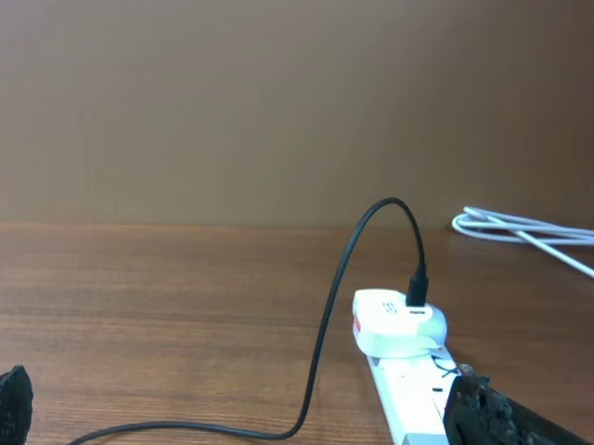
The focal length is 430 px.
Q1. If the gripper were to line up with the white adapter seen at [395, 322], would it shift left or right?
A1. Going by the photo, right.

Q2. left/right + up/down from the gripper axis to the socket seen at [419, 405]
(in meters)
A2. Go 0.126 meters to the right and 0.162 meters down.

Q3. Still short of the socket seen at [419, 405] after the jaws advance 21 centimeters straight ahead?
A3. no

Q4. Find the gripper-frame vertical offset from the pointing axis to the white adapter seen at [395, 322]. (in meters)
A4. It's 0.131 meters down in the gripper's frame.

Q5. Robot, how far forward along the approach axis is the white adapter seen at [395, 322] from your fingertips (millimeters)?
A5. Something like 210 millimeters.

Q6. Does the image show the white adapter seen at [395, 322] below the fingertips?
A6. No.

